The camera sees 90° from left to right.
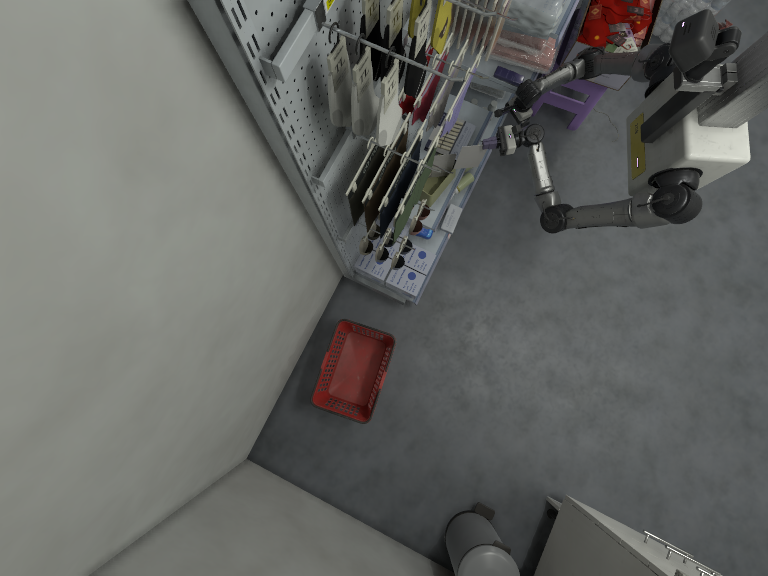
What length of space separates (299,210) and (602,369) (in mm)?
1767

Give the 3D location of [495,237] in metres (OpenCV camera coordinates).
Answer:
(0.617, -0.280, 2.126)

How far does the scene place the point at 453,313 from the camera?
6.749ft

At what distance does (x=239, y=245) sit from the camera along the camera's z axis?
873 millimetres

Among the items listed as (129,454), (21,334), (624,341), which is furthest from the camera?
(624,341)

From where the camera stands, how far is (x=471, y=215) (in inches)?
84.59

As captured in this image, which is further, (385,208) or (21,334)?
(385,208)

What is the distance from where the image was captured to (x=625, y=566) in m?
1.269

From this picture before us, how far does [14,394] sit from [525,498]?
204.1 centimetres

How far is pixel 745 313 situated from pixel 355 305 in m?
2.075

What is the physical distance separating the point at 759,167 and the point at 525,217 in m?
1.371

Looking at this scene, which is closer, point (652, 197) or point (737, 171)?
point (652, 197)

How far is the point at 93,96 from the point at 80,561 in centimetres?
99.2

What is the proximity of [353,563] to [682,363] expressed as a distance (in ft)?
6.156

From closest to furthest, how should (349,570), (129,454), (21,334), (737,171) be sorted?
1. (21,334)
2. (129,454)
3. (349,570)
4. (737,171)

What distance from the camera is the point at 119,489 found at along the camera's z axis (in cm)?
87.0

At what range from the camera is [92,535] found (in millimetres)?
851

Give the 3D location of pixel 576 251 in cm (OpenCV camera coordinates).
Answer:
(105.6, -20.0, 210.7)

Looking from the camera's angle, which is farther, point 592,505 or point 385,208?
point 592,505

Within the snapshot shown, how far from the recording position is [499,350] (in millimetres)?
2022

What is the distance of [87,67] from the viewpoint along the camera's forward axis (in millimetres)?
399

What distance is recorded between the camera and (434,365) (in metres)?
2.012

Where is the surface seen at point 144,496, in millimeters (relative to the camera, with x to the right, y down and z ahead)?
(-631, 549, 1012)
